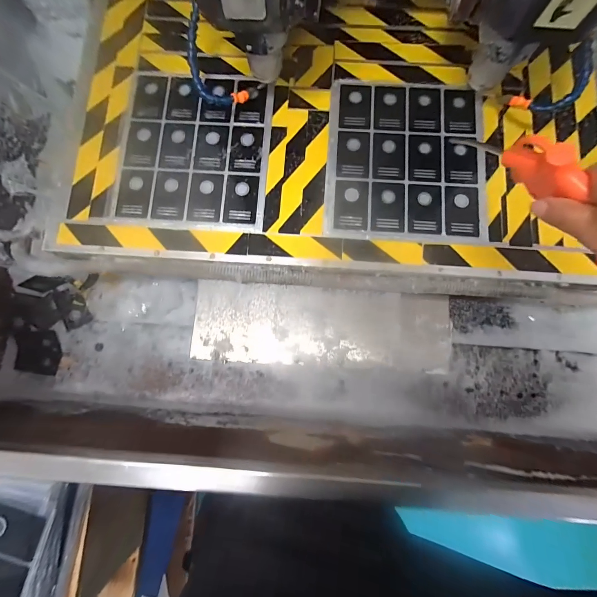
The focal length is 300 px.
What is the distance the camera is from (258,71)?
1.742 feet

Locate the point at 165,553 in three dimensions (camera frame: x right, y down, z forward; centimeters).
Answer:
(-30.1, 57.7, 67.6)

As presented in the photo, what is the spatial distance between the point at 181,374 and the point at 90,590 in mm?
378

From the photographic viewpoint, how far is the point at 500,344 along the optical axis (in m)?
0.694

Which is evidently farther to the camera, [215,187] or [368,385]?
[368,385]

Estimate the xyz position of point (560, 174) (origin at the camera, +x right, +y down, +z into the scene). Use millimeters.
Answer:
(215, -101, 245)

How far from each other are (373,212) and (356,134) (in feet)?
0.510

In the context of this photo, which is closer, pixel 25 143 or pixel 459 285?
pixel 459 285

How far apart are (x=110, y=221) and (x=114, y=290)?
22.5 cm

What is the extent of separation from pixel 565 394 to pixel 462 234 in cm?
45.3

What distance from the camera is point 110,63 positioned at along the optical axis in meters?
0.577

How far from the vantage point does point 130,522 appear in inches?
24.19

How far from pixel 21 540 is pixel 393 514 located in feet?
1.742

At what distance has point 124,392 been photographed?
2.234 feet

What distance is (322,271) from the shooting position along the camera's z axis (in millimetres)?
530

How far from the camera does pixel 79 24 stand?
26.11 inches

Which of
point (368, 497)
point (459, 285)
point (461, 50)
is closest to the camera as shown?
point (368, 497)

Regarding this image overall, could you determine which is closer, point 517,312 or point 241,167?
point 241,167

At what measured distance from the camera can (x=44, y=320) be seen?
68.3cm

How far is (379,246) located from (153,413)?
572 millimetres

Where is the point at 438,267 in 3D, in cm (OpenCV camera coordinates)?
(23.9, -5.3, 51.0)

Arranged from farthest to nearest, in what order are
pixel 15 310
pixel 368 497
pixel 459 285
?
pixel 15 310, pixel 459 285, pixel 368 497

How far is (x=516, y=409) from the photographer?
65.4cm
